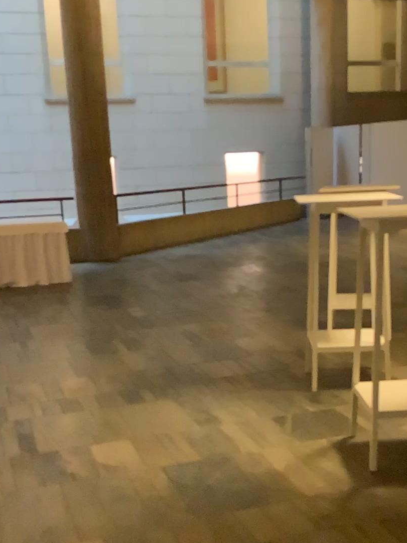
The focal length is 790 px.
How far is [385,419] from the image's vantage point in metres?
3.70

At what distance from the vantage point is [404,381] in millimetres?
3913

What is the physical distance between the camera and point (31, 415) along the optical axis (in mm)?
4550

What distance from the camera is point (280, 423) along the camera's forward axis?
4.23 metres

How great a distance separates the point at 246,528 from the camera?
306 cm

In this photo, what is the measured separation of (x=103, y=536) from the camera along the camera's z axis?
3.06 metres

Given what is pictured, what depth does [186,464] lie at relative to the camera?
374 cm
